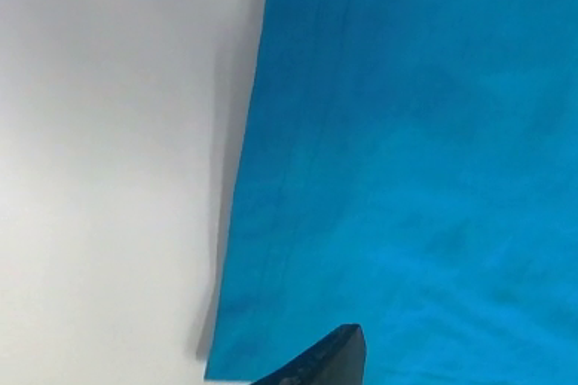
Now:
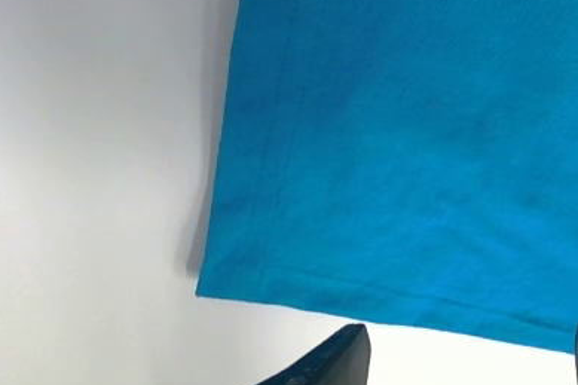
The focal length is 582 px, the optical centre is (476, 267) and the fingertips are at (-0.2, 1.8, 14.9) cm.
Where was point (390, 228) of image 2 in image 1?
[377, 320]
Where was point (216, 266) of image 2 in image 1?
[222, 354]
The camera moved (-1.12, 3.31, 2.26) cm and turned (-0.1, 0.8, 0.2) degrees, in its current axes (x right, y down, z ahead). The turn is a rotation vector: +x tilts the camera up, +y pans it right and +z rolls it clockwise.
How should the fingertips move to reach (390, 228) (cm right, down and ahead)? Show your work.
Match in image 1: (377, 320)
Lens distortion: small
Without the rotation = (377, 320) rotated by (0.1, -0.8, -0.2) degrees = (369, 319)
Shift in y = 319 − 228 = 91 px
Pixels from centre = 319 − 267 = 52 px
Depth = (focal length × move down − pixels from centre × move ahead) ÷ shift = (582 × 3.31 − 52 × 2.26) ÷ 91 = (1926.42 − 117.52) ÷ 91 = 1808.9 ÷ 91 = 19.9 cm
Right of the camera = (x − centre x) × depth ÷ focal length = (390 − 476) × 19.9 ÷ 582 = -2.9 cm
Down from the camera = (y − centre y) × depth ÷ focal length = (228 − 267) × 19.9 ÷ 582 = -1.3 cm
From the fingertips = (right, down, depth) − fingertips = (-2.9, -1.3, 19.9) − (-0.2, 1.8, 14.9) = (-2.7, -3.1, 5.0) cm
Would the fingertips close on that exact spot? no
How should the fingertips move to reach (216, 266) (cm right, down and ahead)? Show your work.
Match in image 1: (222, 354)
Lens distortion: small
Without the rotation = (222, 354) rotated by (0.1, -0.8, -0.2) degrees = (213, 354)
Shift in y = 354 − 266 = 88 px
Pixels from centre = 354 − 267 = 87 px
Depth = (focal length × move down − pixels from centre × move ahead) ÷ shift = (582 × 3.31 − 87 × 2.26) ÷ 88 = (1926.42 − 196.62) ÷ 88 = 1729.8 ÷ 88 = 19.7 cm
Right of the camera = (x − centre x) × depth ÷ focal length = (216 − 476) × 19.7 ÷ 582 = -8.8 cm
Down from the camera = (y − centre y) × depth ÷ focal length = (266 − 267) × 19.7 ÷ 582 = 0.0 cm
From the fingertips = (right, down, depth) − fingertips = (-8.8, 0.0, 19.7) − (-0.2, 1.8, 14.9) = (-8.6, -1.8, 4.8) cm
Would the fingertips close on that exact spot? no
